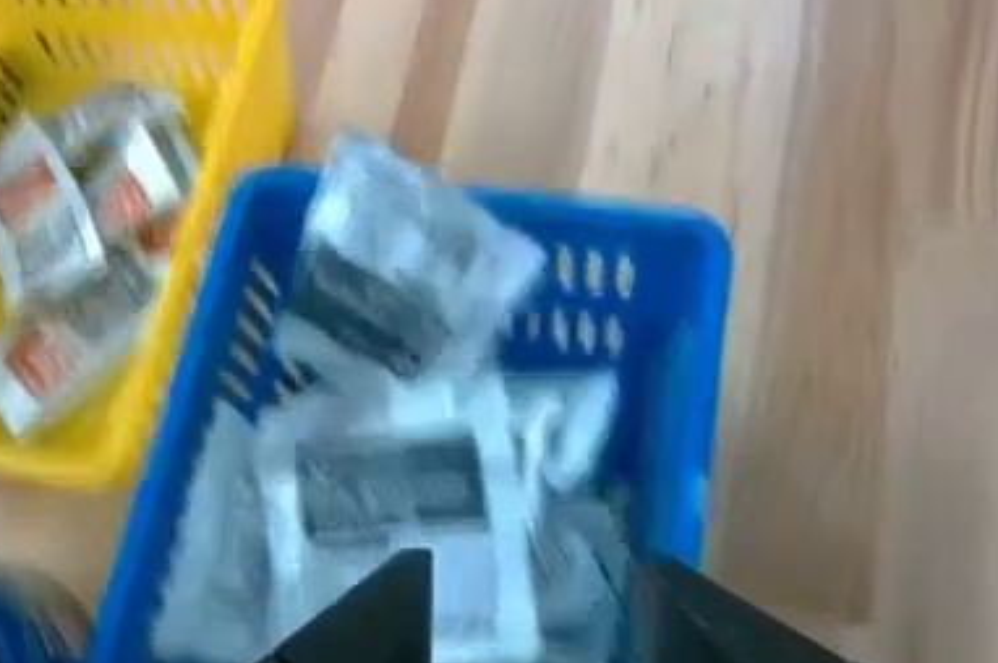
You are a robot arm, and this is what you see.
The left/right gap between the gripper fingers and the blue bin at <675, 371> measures 34 millimeters right.
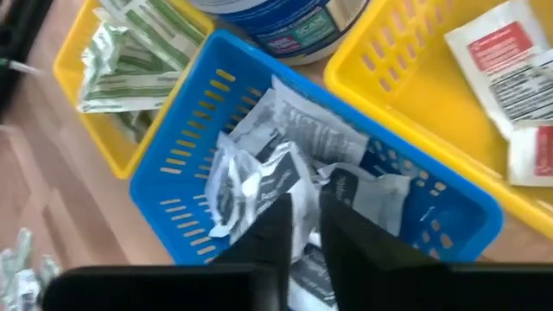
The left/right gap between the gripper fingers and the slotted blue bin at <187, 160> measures 73 millimeters left.
